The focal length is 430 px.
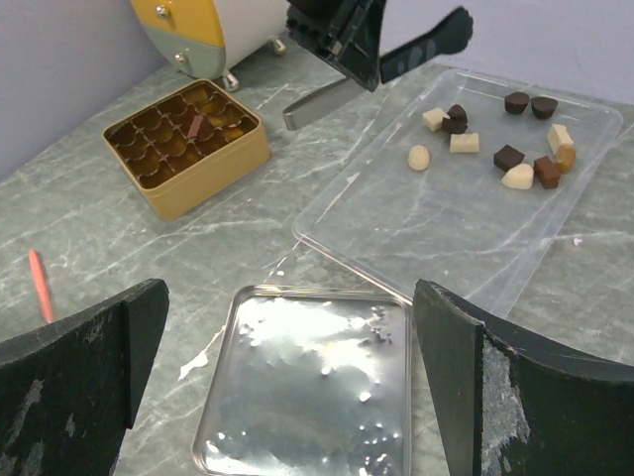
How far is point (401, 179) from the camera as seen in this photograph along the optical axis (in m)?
0.545

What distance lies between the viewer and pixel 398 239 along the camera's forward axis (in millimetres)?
487

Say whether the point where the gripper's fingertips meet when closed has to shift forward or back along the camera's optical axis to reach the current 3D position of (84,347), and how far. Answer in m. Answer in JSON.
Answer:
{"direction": "back", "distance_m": 0.056}

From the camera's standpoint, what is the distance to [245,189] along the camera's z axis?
57.5 cm

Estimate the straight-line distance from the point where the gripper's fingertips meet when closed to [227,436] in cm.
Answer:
28.9

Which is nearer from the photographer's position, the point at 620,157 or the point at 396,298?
the point at 396,298

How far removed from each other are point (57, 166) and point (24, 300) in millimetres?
259

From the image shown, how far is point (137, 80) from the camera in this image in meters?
0.806

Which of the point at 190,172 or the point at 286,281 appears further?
the point at 190,172

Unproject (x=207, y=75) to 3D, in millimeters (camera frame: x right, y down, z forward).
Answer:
(-183, -271, 711)

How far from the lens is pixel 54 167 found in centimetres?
67.6

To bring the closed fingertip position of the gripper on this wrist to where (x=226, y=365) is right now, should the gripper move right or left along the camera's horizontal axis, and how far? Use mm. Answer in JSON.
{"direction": "left", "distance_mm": 80}

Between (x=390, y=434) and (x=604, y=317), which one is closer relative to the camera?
(x=390, y=434)

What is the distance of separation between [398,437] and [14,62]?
744 millimetres

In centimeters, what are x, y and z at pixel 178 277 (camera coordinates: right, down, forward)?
(-16.2, 4.6, 50.0)

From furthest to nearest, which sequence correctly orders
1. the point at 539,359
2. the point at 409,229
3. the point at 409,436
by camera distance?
the point at 409,229 → the point at 409,436 → the point at 539,359

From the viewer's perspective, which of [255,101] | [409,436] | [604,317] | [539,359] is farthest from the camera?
[255,101]

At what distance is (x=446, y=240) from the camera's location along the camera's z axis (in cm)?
47.8

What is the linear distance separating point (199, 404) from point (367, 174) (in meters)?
0.337

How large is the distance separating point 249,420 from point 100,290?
25.2cm

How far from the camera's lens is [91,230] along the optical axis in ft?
1.872

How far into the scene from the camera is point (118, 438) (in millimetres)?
111

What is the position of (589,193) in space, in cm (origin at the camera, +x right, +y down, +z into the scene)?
(30.8, -5.0, 48.9)

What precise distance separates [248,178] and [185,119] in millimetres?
143

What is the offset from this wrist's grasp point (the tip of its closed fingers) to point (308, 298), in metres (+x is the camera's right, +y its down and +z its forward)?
(0.000, 0.046, 0.307)

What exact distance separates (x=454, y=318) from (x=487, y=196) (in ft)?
1.433

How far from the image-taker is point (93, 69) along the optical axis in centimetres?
73.7
